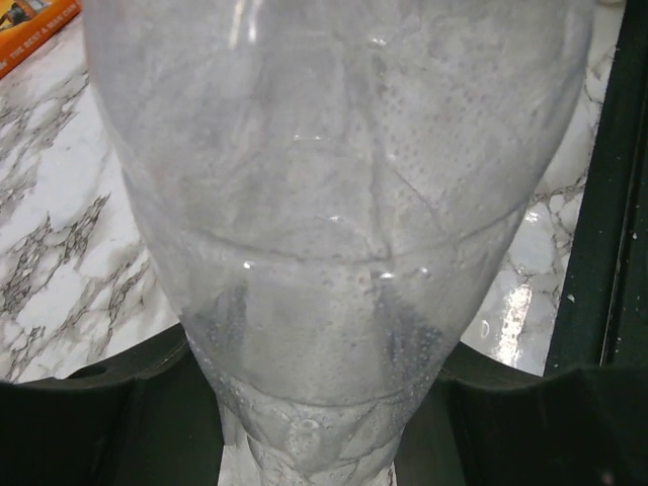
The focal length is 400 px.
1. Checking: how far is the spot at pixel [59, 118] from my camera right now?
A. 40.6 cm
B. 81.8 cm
A
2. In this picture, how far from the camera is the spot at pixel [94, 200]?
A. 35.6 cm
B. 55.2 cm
A
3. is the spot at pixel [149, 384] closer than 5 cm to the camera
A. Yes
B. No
B
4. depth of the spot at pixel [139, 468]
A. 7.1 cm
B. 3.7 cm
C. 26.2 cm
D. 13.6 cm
A
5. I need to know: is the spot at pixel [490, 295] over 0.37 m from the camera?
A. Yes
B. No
B
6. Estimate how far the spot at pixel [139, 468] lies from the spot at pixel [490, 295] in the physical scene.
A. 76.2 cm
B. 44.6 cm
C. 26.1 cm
C
